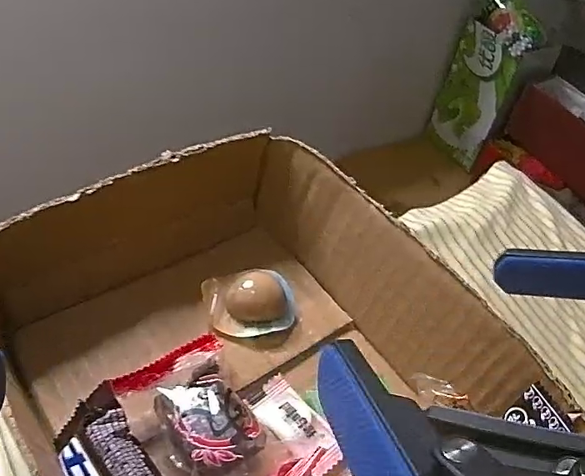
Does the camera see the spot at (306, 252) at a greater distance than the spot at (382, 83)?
No.
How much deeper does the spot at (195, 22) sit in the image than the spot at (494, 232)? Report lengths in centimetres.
13.4 cm.
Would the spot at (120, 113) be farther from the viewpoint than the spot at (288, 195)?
Yes.
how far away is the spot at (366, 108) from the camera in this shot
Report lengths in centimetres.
75.3 cm.
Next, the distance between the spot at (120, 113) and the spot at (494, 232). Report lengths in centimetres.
37.1 cm.
